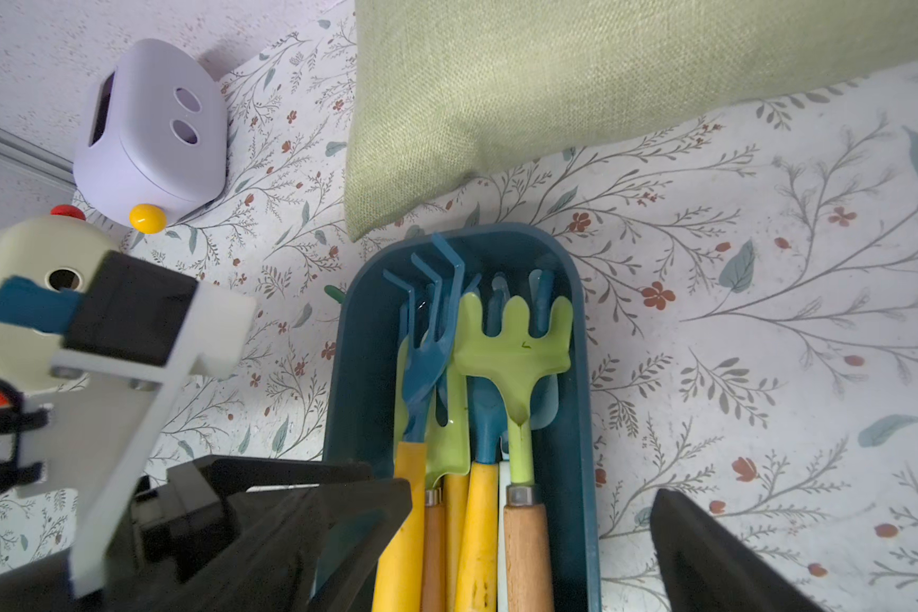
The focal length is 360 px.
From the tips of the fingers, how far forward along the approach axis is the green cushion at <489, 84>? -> 16.4cm more.
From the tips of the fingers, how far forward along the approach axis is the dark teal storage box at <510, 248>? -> 15.9cm more.
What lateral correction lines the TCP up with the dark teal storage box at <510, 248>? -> 1.3cm to the right, more or less.
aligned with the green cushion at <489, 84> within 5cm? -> No.
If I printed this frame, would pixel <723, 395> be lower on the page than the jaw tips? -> No.
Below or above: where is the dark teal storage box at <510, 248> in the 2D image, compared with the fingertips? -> In the 2D image, the dark teal storage box at <510, 248> is above the fingertips.
